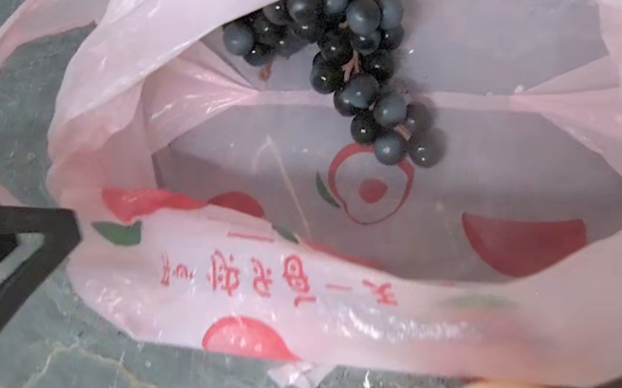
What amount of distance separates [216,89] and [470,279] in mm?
199

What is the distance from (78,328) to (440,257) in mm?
226

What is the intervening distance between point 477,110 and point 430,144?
1.29 inches

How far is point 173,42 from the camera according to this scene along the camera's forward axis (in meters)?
0.246

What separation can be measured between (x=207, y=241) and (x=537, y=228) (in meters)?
0.164

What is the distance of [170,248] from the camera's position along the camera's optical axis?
0.246 meters

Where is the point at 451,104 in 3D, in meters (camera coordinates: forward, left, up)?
(0.282, -0.083, 0.050)

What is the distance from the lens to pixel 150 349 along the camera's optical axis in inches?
12.29

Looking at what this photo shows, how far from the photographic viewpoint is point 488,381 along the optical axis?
18.1cm

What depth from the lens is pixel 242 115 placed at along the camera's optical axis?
332mm

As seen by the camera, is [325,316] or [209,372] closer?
[325,316]

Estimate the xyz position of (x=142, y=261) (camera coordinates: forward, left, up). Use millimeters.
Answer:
(255, 79, -29)

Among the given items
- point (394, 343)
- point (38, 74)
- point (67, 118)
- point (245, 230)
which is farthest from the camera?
point (38, 74)

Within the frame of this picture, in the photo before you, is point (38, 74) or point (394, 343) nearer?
point (394, 343)

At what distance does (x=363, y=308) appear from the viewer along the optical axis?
0.186 meters

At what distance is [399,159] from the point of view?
0.278 metres

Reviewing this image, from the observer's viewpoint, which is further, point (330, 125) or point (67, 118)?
point (330, 125)

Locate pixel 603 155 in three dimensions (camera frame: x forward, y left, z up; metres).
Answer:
(0.246, -0.154, 0.019)

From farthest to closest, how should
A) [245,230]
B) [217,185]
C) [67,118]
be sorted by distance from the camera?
[217,185], [67,118], [245,230]

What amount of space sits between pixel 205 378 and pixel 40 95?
0.803 ft

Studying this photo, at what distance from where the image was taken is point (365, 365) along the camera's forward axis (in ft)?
0.651

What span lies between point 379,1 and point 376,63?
3.3cm

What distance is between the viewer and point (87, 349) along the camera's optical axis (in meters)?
0.328
